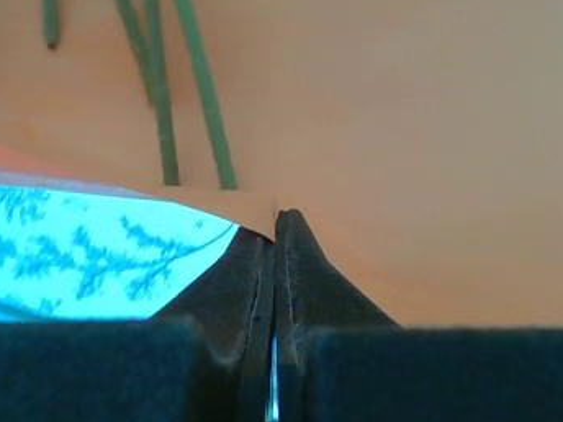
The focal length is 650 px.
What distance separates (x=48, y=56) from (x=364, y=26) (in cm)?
12.4

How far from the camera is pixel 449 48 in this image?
208 millimetres

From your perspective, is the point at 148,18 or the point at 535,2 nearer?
the point at 535,2

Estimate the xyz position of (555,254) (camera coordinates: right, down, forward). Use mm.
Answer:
(92, 14, 218)

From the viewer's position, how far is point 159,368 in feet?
0.11

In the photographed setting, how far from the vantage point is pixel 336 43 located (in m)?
0.22

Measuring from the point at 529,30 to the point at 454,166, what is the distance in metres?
0.05

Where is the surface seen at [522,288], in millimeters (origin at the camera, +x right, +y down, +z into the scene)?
(83, 26, 224)

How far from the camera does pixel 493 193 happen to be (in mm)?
218

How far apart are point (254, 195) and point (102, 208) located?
0.07 meters

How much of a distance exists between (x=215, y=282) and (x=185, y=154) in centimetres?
14.6

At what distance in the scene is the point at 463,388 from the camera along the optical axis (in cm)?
3.4

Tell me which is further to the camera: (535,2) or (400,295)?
(400,295)

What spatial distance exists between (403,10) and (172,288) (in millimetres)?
145

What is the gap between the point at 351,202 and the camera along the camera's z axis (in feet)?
0.75

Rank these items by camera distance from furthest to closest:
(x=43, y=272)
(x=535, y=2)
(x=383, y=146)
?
1. (x=43, y=272)
2. (x=383, y=146)
3. (x=535, y=2)

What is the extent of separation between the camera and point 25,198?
0.28 metres

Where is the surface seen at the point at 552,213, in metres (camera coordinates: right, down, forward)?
(0.090, 0.001, 0.215)

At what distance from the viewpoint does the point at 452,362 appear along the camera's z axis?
3.4 cm

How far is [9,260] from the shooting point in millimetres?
294

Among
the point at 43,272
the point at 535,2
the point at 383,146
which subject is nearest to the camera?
the point at 535,2

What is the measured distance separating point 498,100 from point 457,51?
0.83 inches
